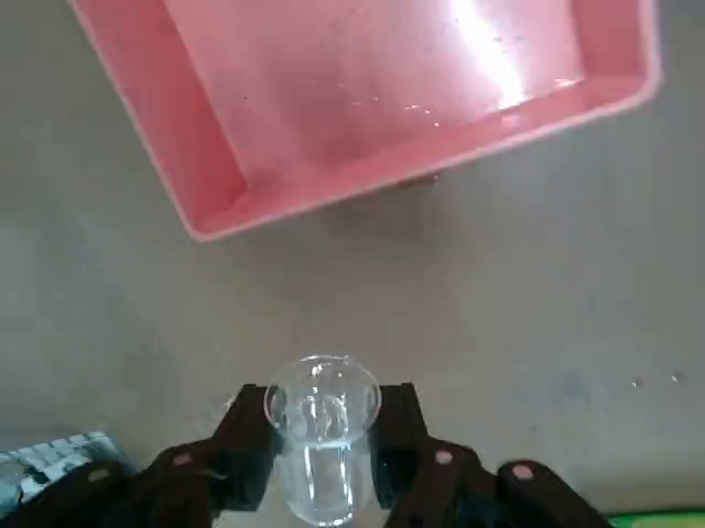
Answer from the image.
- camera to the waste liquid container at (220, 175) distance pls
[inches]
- The waste liquid container at (220, 175) sits about 14.7 in away.
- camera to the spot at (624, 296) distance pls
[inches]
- The spot at (624, 296) sits about 15.2 in away.
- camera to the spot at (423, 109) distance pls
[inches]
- The spot at (423, 109) sits about 13.9 in away.
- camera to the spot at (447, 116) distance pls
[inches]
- The spot at (447, 116) sits about 13.8 in away.
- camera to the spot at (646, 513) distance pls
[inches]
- The spot at (646, 513) sits about 19.0 in away.
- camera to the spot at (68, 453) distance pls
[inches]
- The spot at (68, 453) sits about 25.4 in away.
